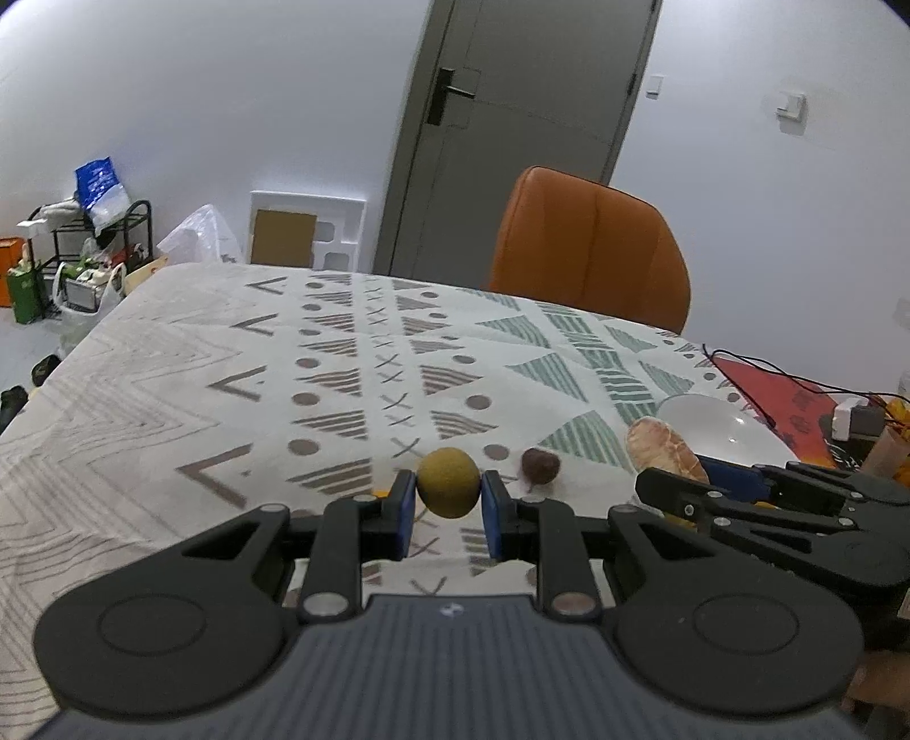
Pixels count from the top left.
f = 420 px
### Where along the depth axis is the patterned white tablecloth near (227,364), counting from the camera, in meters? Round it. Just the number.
0.29

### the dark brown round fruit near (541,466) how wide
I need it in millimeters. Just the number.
26

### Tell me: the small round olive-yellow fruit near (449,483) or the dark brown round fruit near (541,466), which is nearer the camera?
small round olive-yellow fruit

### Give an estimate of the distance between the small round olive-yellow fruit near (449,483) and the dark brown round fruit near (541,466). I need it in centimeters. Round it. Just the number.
14

